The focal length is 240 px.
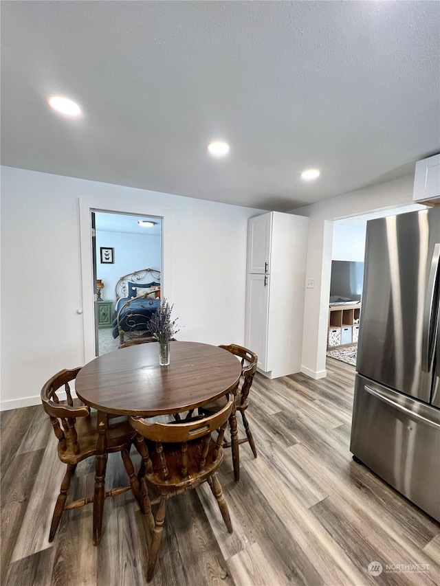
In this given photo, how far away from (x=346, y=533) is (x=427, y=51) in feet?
8.09

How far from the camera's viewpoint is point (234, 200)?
325cm

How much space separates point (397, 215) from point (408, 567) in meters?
2.01

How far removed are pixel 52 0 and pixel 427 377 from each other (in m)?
2.56

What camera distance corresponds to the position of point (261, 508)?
152 centimetres

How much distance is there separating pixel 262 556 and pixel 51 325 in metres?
2.67

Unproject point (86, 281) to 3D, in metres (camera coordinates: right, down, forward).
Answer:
(-1.51, -0.13, 2.69)

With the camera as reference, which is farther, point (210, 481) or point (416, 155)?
point (416, 155)

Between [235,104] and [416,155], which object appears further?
[416,155]

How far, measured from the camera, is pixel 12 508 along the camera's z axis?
58.2 inches

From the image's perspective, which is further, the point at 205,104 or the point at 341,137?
the point at 341,137

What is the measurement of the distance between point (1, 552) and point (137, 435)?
3.20 ft

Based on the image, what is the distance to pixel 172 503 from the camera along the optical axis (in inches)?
60.8

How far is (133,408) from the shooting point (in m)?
1.20

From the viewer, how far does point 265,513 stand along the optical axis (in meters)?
1.49

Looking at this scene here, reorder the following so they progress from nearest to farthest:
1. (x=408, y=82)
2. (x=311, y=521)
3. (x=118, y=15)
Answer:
(x=118, y=15)
(x=408, y=82)
(x=311, y=521)

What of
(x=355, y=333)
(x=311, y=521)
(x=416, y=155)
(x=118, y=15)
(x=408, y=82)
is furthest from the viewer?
(x=355, y=333)

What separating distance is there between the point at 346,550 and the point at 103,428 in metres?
1.48

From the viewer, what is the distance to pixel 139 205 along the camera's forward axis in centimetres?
287

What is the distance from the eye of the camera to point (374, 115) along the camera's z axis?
1419 mm

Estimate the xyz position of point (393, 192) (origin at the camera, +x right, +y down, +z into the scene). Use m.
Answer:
(1.75, -1.01, 2.40)

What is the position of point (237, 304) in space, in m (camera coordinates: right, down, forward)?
(0.27, 0.18, 3.68)

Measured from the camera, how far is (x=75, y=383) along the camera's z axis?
4.72ft
